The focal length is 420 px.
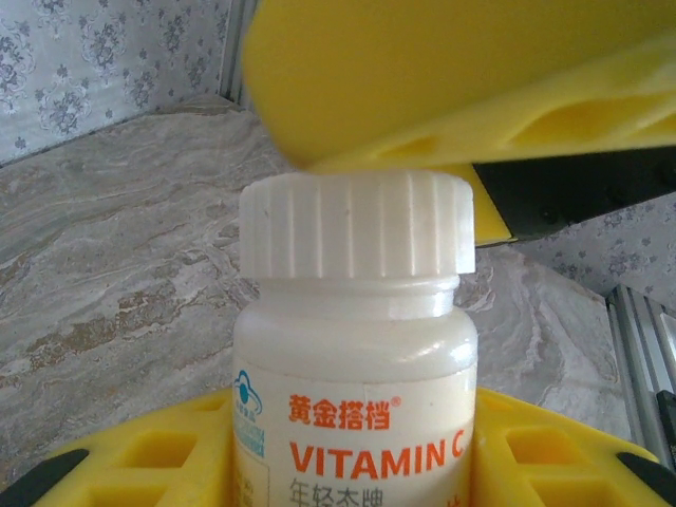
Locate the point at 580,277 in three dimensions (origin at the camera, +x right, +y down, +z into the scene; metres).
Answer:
(0.397, 0.039, 0.688)

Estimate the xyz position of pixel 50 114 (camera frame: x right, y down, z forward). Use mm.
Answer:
(-317, -151, 444)

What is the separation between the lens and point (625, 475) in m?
0.063

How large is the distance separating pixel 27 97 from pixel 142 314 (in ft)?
0.861

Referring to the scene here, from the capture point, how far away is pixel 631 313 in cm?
61.3

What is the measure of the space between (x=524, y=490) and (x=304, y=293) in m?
0.044

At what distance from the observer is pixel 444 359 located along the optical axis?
0.062 meters

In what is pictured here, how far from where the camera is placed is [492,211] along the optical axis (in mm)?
120

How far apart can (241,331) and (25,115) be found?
49.2 centimetres

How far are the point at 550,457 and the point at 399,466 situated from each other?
0.096ft

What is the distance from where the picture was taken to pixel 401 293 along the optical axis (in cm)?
6.1

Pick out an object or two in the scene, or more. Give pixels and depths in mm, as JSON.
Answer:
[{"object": "ribbed white cap", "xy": [357, 224], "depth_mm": 58}, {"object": "white pill bottle", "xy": [353, 412], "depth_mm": 58}]

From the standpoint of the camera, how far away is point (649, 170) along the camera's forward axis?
0.315ft

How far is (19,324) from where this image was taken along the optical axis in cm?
31.0

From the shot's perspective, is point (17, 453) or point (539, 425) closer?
point (539, 425)

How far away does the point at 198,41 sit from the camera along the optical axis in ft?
1.983

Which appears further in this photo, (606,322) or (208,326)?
(606,322)

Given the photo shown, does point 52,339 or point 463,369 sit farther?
point 52,339
